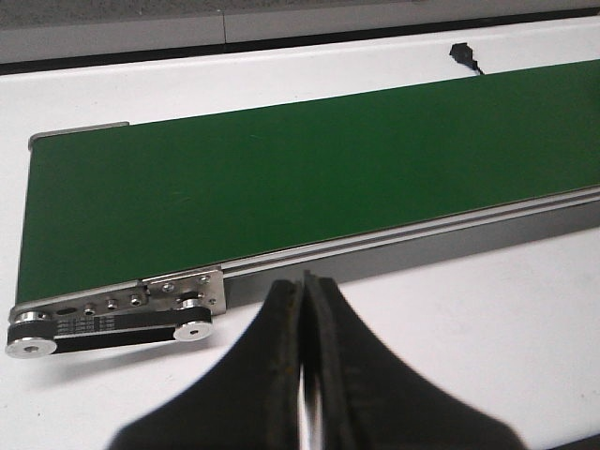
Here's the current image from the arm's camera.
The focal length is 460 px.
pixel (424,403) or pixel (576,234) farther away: Pixel (576,234).
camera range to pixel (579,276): 418 millimeters.
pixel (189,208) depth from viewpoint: 346 millimeters.
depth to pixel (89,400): 328 millimeters.
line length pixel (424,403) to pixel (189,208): 302 millimeters.
